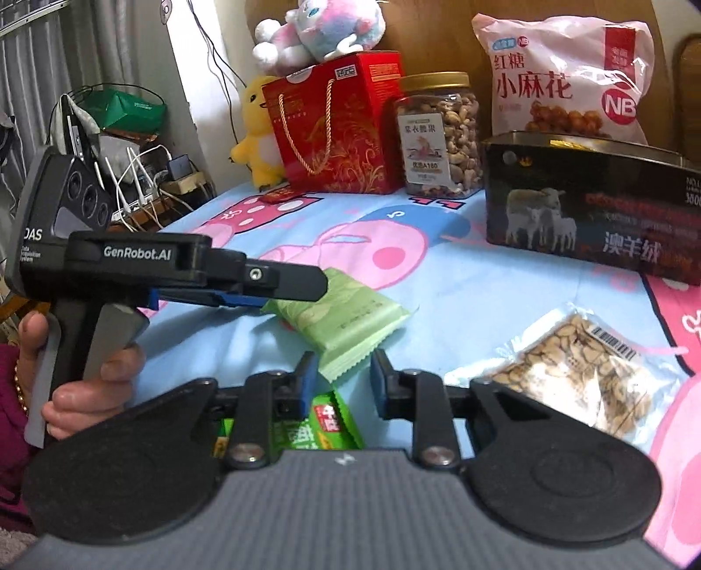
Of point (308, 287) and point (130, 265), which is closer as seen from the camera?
point (130, 265)

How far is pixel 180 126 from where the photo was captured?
725 millimetres

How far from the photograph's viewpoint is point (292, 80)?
1.349ft

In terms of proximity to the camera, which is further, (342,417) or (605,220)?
(605,220)

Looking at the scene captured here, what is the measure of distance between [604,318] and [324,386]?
0.165m

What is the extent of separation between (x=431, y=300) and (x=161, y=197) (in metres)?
0.772

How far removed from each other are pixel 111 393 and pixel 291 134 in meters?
0.447

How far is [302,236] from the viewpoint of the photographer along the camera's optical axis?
344 mm

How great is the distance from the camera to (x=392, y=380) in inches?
3.94

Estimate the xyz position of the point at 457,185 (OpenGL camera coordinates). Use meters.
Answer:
(0.135, 0.115, -0.360)

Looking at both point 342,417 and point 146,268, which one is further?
point 342,417

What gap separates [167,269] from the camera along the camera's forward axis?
11.1 centimetres

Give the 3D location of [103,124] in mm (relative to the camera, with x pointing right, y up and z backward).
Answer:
(-629, 414, -609)

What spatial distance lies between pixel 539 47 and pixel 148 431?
0.434m

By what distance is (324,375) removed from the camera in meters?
0.143

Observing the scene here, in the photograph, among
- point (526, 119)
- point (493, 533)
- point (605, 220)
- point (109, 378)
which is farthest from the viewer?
point (526, 119)

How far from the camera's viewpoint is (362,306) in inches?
6.65

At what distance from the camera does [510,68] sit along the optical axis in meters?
0.278

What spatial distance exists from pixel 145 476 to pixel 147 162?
0.949 m

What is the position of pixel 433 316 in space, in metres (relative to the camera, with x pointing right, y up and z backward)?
(0.055, -0.021, -0.193)

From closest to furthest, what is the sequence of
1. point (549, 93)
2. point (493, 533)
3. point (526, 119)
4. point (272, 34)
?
1. point (493, 533)
2. point (549, 93)
3. point (526, 119)
4. point (272, 34)

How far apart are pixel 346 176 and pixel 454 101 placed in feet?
0.632

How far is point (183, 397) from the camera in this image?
2.96 inches
